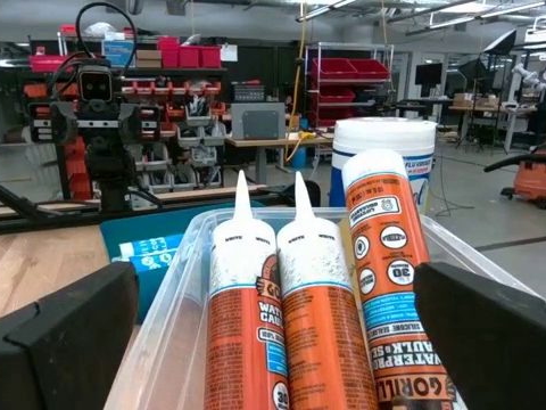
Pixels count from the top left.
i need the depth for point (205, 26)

4.817 meters

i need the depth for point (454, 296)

0.090 meters

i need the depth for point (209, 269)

0.263 meters

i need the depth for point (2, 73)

4.334 meters

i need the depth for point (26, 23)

4.286 meters

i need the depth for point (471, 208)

3.369 meters

